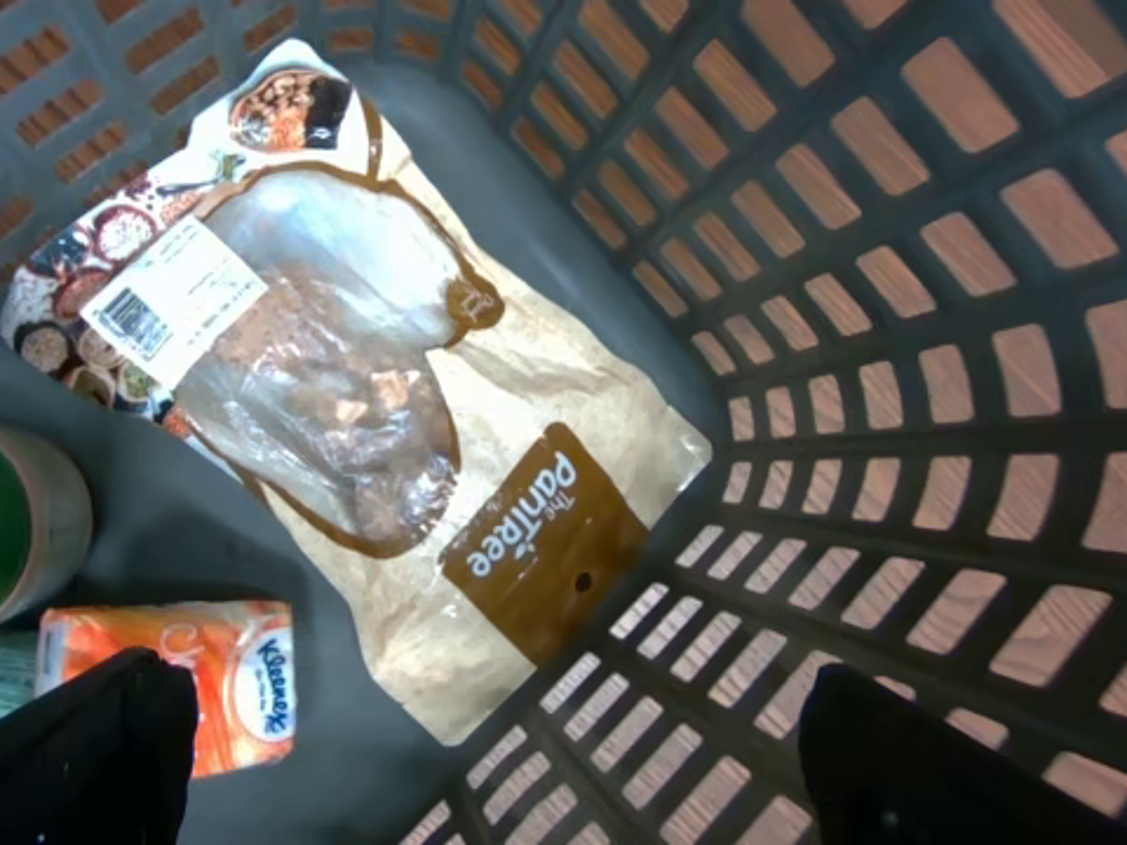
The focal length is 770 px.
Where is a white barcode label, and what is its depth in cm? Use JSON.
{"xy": [186, 289], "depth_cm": 25.2}
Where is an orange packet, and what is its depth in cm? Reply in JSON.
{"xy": [228, 641], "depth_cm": 24.5}
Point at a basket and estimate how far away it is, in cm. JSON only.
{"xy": [900, 191], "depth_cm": 18.5}
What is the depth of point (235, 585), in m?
0.278
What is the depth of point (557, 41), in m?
0.238
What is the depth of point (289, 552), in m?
0.283
